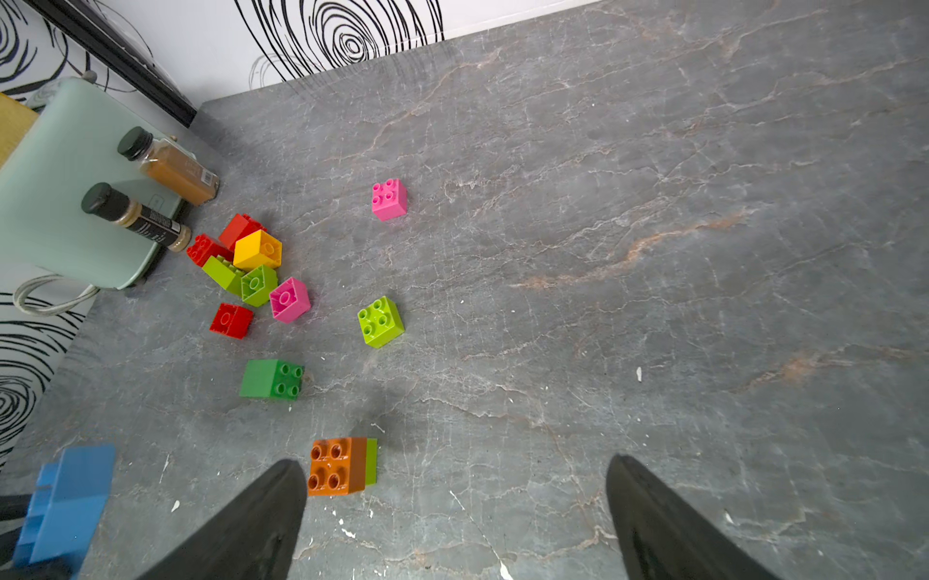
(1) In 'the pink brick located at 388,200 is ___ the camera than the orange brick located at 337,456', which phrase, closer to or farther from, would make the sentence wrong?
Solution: closer to
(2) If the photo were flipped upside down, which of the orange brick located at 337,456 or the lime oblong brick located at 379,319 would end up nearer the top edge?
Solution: the orange brick
